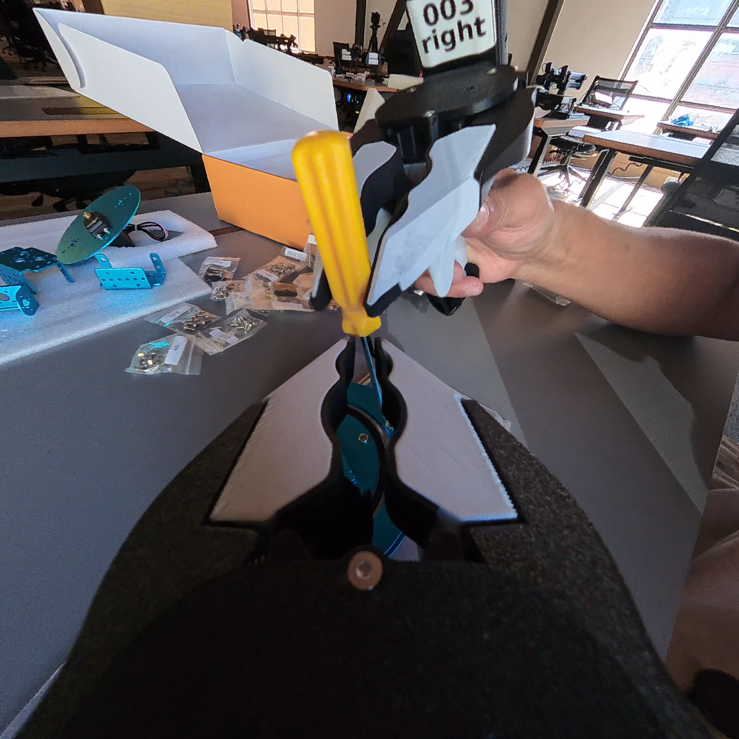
Prompt: which is deeper the teal disc at (98, 224) or the grey table at (120, 440)
[A] the grey table
[B] the teal disc
Response: [B]

Prompt: Give the depth of the screwdriver at (336, 232) relative to the camera.
[A] 3.8 in
[B] 5.4 in
Response: [A]

Prompt: How much distance separates the camera from the surface at (14, 587)?
[A] 6.1 in
[B] 27.0 in
[C] 10.1 in
[D] 16.5 in
Response: [A]

Prompt: Depth estimate for the surface at (552, 131), please.
[A] 151.1 in
[B] 78.5 in
Response: [B]

Prompt: I'd like the distance from the camera to the blue round metal disc assembly at (356, 452).
[A] 7.2 in
[B] 5.0 in
[C] 14.7 in
[D] 10.3 in
Response: [A]

Prompt: Tell me how far it is between the screwdriver at (336, 232) and the grey table at (120, 440).
[A] 4.8 in
[B] 8.7 in
Response: [B]

